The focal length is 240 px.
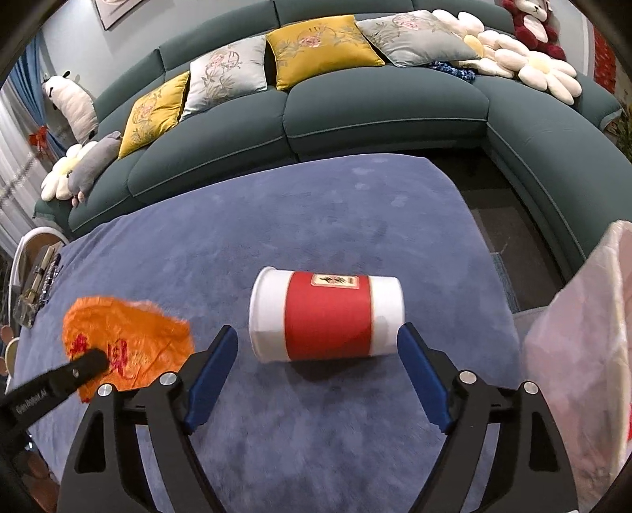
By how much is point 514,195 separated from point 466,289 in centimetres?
95.5

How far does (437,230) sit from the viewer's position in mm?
217

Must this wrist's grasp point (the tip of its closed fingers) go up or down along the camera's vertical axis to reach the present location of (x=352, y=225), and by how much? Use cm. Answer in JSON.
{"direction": "up", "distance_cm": 7.6}

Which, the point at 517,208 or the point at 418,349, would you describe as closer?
the point at 418,349

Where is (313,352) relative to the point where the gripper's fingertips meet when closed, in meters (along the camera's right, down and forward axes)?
(-0.004, 0.015, 0.008)

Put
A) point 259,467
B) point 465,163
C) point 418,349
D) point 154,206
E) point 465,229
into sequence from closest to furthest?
point 418,349 < point 259,467 < point 465,229 < point 154,206 < point 465,163

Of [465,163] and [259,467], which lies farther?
[465,163]

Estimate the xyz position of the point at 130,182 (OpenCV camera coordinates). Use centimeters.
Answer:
(-77.5, -34.2, 75.6)

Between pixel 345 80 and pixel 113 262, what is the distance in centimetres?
83.4

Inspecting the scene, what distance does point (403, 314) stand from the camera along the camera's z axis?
133 millimetres

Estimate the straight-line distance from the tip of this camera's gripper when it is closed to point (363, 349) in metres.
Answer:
0.03

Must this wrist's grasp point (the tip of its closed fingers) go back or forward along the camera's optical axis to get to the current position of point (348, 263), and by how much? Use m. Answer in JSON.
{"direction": "forward", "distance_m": 0.089}

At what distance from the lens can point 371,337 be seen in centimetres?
13.3

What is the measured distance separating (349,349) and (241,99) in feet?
3.24

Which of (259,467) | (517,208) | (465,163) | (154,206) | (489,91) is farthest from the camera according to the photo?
(465,163)

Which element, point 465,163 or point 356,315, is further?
point 465,163

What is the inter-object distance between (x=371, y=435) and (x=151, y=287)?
0.29 metres

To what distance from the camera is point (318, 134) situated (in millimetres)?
666

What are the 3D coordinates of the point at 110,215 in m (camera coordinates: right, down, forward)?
(-0.965, -0.233, 0.819)

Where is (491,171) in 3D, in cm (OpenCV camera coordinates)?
(77.8, -42.0, 83.6)

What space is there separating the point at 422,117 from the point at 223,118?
0.67 meters

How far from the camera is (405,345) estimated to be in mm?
104

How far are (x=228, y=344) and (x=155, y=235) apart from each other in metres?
0.31

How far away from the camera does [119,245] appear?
13.16 inches

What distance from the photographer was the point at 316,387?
0.535ft

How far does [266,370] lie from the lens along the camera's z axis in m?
0.18

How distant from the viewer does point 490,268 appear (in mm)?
181
